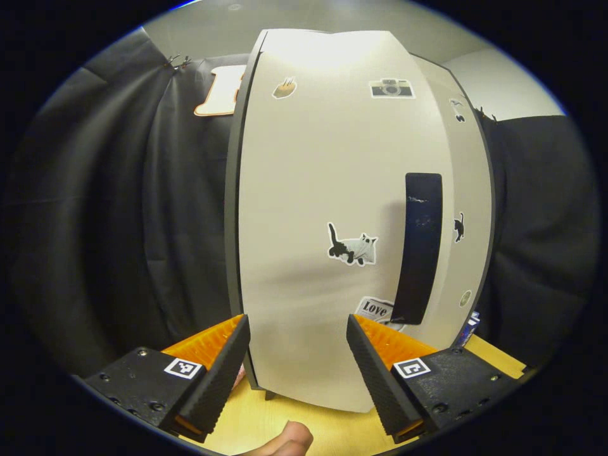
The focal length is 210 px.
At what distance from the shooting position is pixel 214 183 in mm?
575

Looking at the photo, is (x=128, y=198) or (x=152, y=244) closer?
(x=128, y=198)

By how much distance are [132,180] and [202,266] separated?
39.6 centimetres

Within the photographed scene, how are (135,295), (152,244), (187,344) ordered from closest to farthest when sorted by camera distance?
(187,344), (135,295), (152,244)

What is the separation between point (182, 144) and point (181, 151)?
3.1 centimetres

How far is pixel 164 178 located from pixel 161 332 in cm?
59.1

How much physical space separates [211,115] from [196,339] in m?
0.707

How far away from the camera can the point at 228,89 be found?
0.511 meters

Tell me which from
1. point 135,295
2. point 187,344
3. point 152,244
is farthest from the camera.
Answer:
point 152,244

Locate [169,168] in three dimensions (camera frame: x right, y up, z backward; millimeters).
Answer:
(-442, 228, -534)

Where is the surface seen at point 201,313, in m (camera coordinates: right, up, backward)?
(-0.382, -0.365, -0.626)

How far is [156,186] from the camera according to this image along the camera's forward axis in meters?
0.511

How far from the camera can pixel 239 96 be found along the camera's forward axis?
0.762 ft

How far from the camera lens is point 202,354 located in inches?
3.00

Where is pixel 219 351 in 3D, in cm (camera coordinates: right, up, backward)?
(-4.5, -7.6, -8.3)

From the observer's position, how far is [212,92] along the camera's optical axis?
50.4cm

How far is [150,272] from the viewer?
0.493m

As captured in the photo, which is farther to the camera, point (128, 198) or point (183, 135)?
point (183, 135)

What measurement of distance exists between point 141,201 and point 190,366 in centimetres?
64.1

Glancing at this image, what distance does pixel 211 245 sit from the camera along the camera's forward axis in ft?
1.985

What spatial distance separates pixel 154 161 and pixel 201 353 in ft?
2.245

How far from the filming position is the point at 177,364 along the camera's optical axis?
0.185ft
